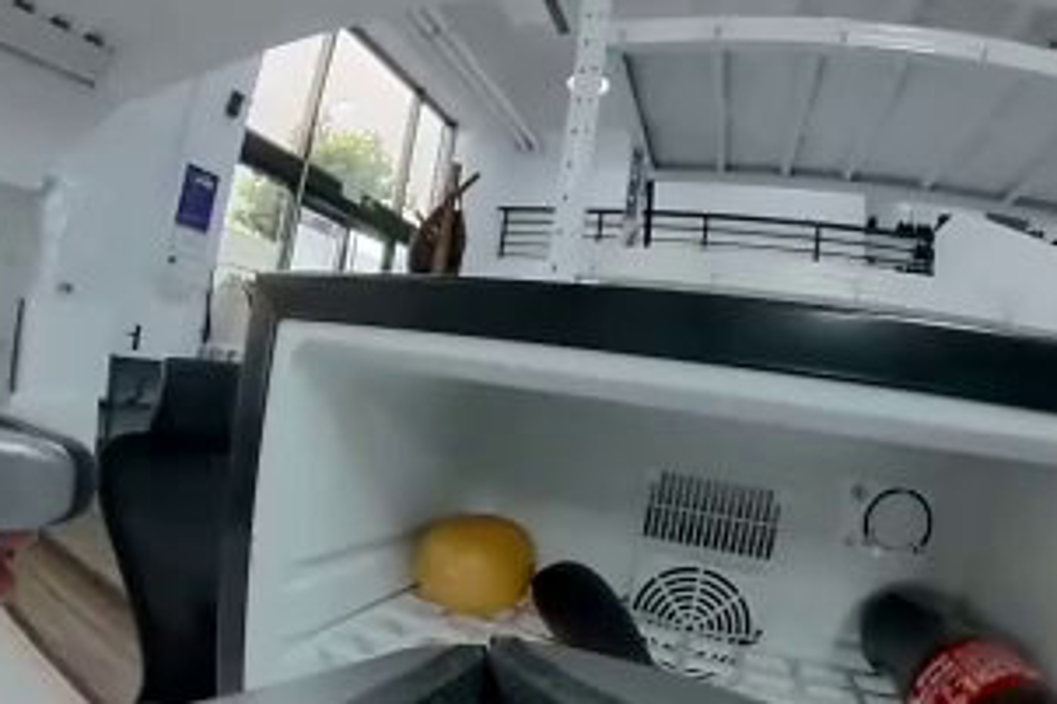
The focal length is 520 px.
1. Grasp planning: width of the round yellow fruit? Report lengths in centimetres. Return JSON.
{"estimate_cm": 6.7}
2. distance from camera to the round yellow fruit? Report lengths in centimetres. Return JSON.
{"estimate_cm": 28.5}
